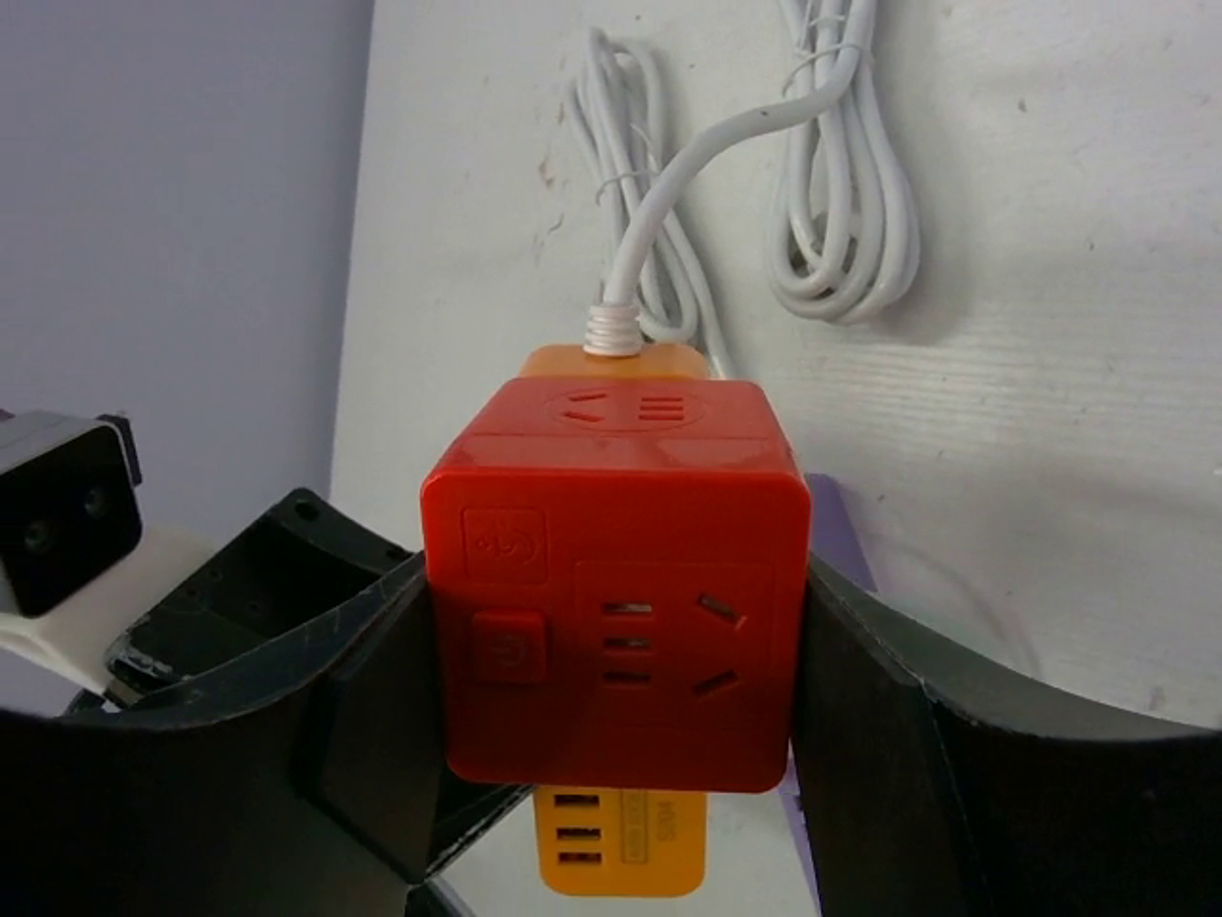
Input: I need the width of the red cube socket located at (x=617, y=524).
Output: roughly 5.7 centimeters
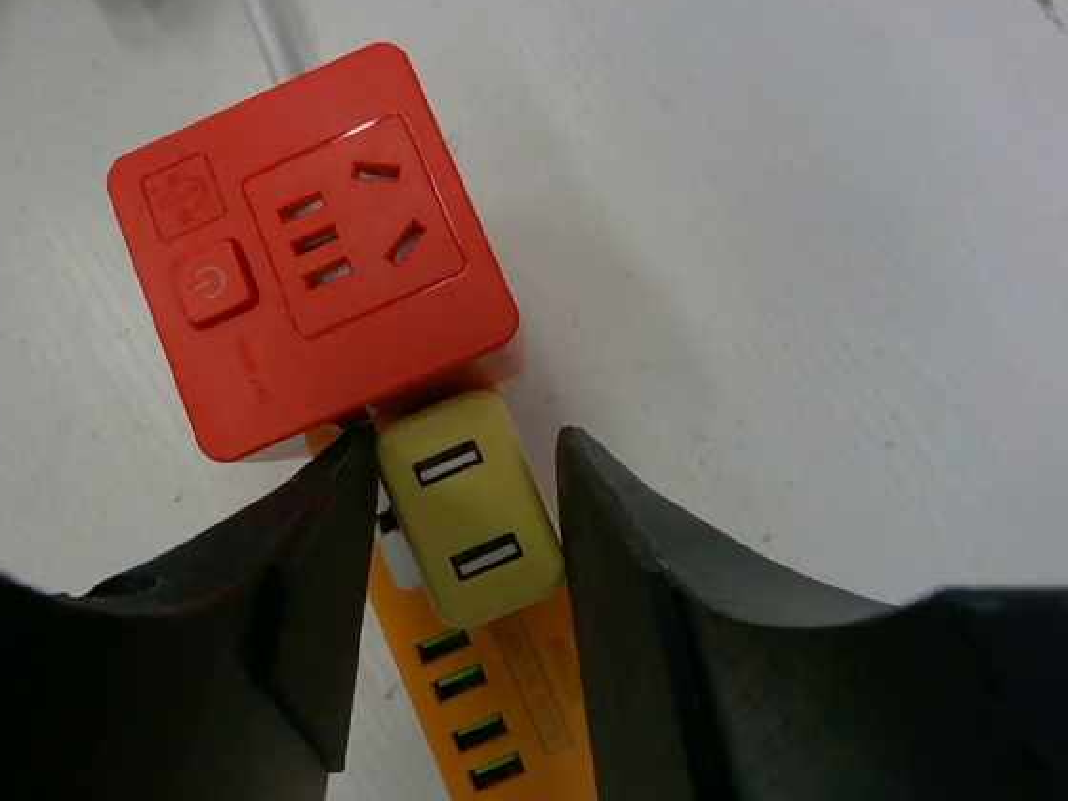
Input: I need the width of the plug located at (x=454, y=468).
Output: roughly 2.5 centimeters
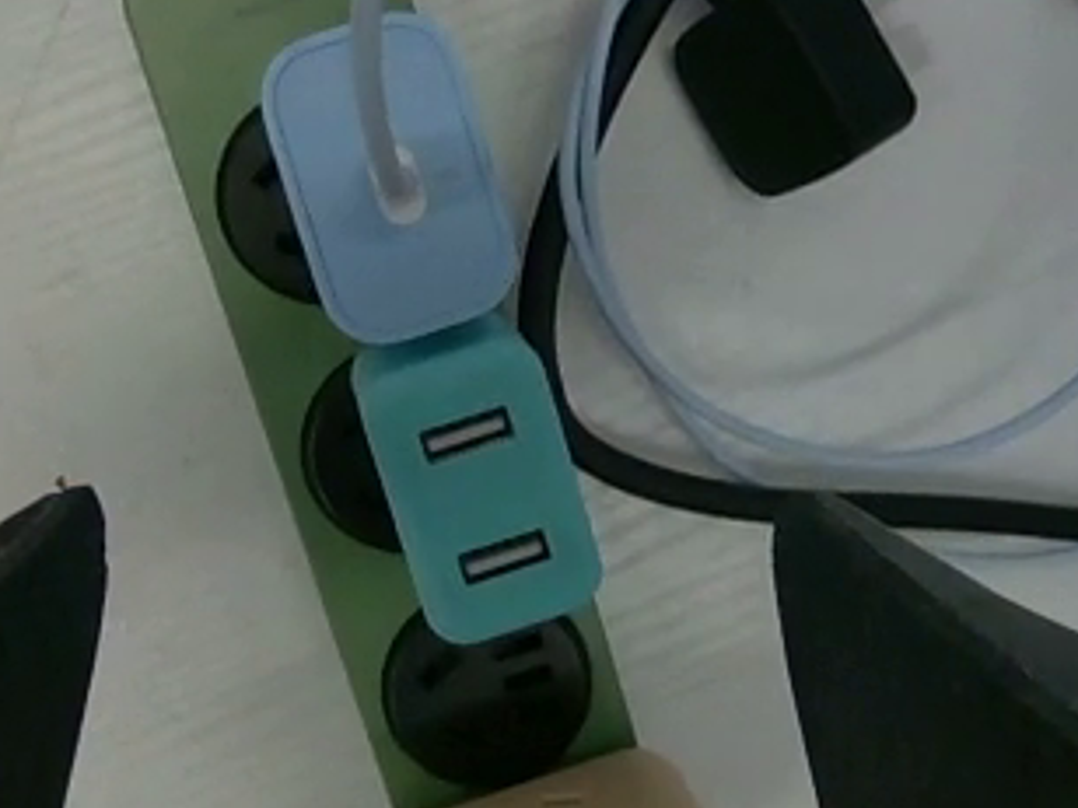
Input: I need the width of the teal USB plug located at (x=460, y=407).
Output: roughly 2.5 centimeters
